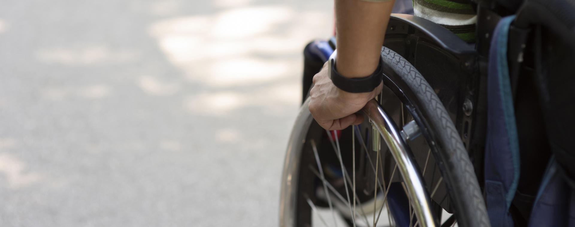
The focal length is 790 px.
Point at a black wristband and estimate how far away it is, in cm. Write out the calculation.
Position in the image: (356, 81)
Opposite edges: (329, 75), (381, 82)
Size in the image = sqrt((381 - 329)^2 + (82 - 75)^2) = 52 px
True size: about 6.5 cm
Depth = focal length * true size / size in the image = 790 * 6.5 / 52 = 98.8 cm
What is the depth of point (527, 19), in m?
0.869
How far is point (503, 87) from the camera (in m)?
0.897
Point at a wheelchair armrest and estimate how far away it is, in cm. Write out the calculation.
Position in the image: (429, 33)
Opposite edges: (391, 19), (475, 50)
Size in the image = sqrt((475 - 391)^2 + (50 - 19)^2) = 90 px
True size: about 11.3 cm
Depth = focal length * true size / size in the image = 790 * 11.3 / 90 = 99.2 cm
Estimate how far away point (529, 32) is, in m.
0.881
